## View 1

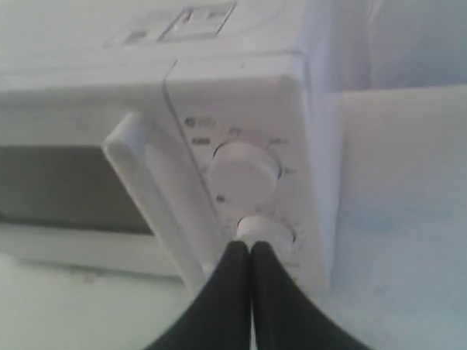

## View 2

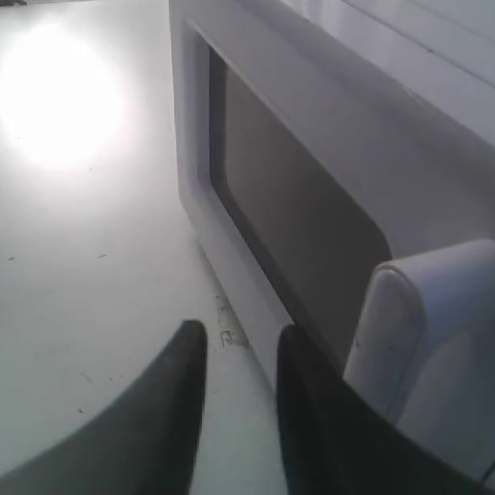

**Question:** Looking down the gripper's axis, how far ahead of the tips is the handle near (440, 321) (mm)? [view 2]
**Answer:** About 10 mm

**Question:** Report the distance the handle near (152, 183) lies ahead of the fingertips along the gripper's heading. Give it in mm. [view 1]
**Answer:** About 131 mm

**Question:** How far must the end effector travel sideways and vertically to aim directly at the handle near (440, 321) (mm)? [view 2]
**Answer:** 48 mm to the right and 7 mm up

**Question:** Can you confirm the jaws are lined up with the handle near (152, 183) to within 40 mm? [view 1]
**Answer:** No

